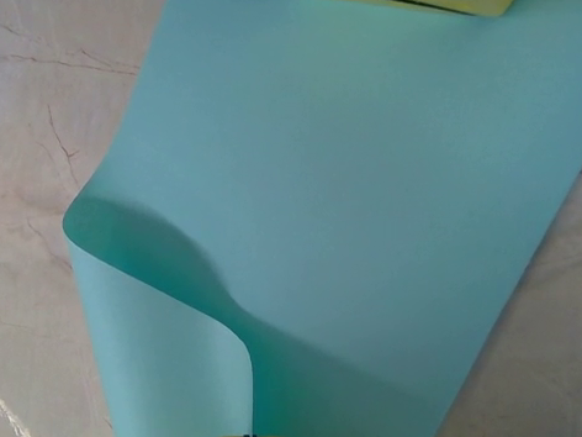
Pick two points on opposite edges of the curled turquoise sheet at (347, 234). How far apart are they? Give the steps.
Actual size ≈ 10.5 cm
Edges: (67, 234), (543, 234)
Size in pixels = 543 − 67 = 476 px
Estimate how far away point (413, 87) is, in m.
0.090
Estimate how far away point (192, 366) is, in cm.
10.8
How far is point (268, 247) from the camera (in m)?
0.102
